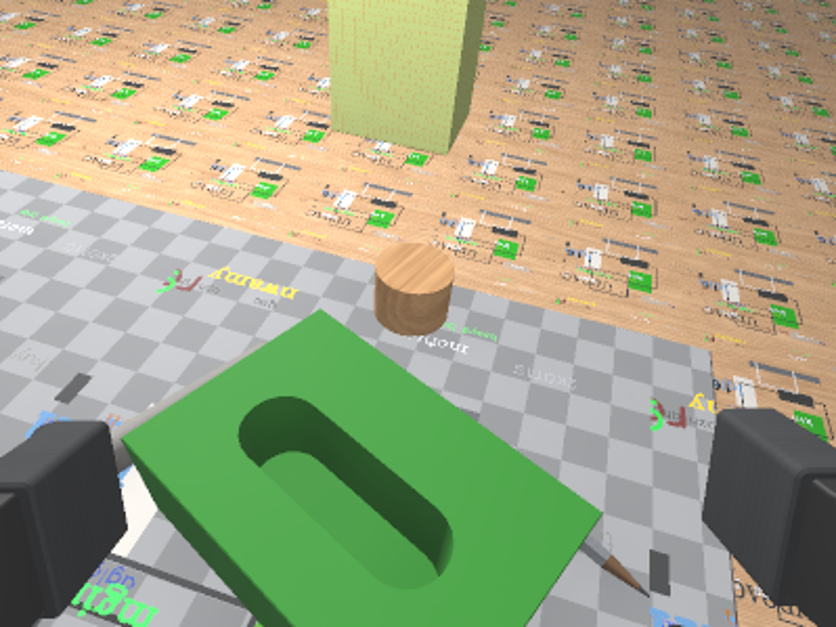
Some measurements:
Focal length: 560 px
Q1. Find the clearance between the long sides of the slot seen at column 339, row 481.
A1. 1.2 inches

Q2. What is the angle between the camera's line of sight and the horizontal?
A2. 44°

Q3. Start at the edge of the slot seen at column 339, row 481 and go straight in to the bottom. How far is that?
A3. 1.6 inches

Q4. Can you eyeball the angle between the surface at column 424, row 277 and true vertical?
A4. 90°

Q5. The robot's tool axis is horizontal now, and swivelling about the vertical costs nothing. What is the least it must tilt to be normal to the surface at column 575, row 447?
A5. 90°

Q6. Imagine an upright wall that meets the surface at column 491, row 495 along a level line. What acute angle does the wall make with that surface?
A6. 90°

